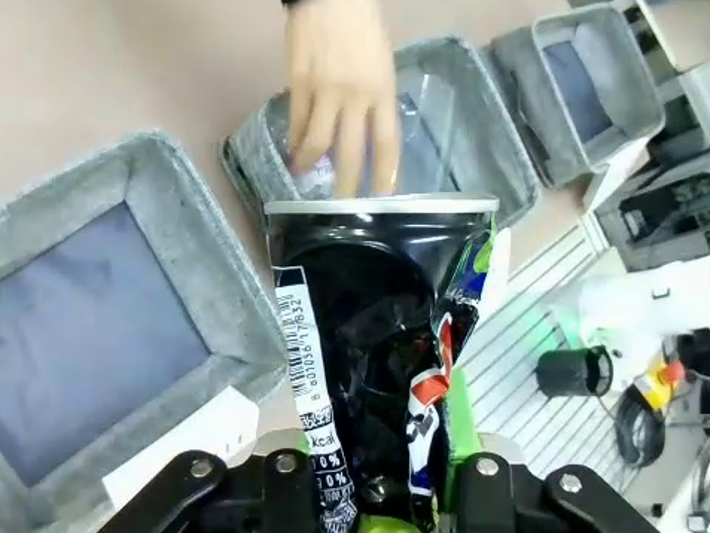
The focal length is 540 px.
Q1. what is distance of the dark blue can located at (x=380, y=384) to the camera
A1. Roughly 114 mm

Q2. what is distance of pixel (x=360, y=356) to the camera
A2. Roughly 113 mm

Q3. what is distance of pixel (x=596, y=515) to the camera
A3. Roughly 90 mm

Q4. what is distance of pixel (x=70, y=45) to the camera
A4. Roughly 455 mm

